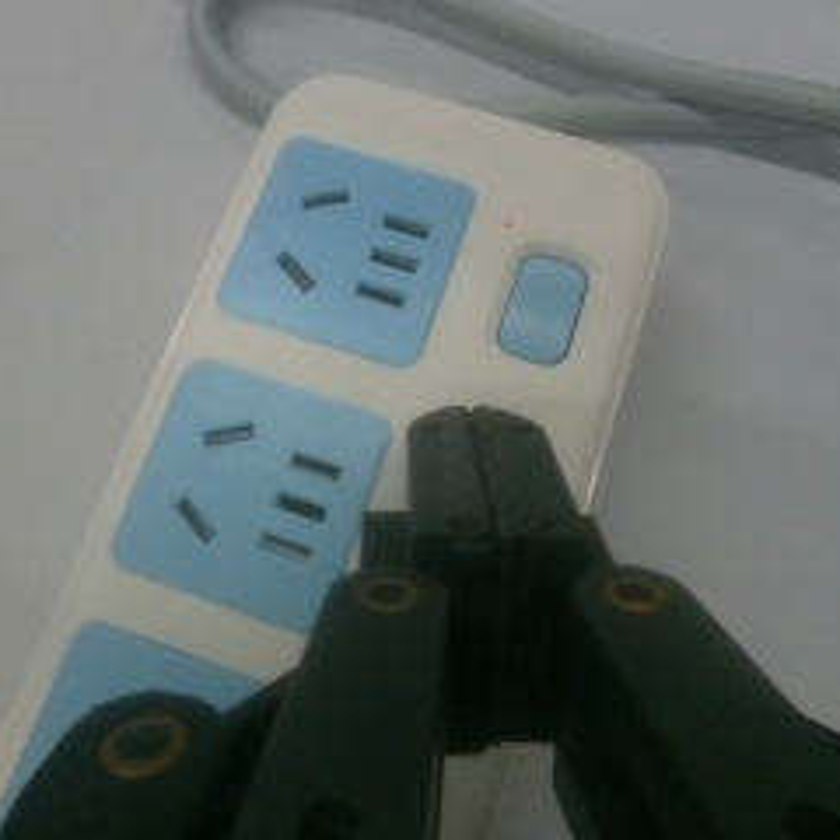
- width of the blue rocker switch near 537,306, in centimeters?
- 1.0 cm
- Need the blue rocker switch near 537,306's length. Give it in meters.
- 0.017 m
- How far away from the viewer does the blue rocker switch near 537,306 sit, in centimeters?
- 11.9 cm
